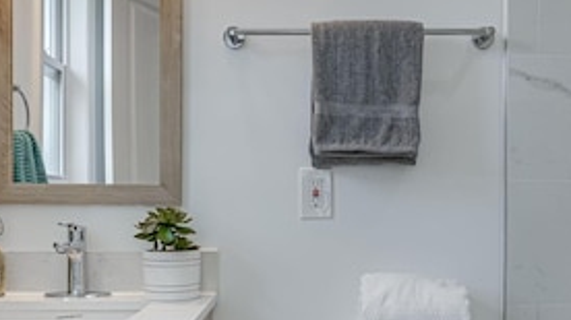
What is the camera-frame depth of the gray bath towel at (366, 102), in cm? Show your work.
Edges: (366, 20), (366, 162)
True span parallel to the image plane ≈ 34.5 cm
Apparent span = 162 - 20 = 142 px
Focal length ≈ 610 px
Distance = focal length * true span / apparent span = 610 * 34.5 / 142 = 148.2 cm
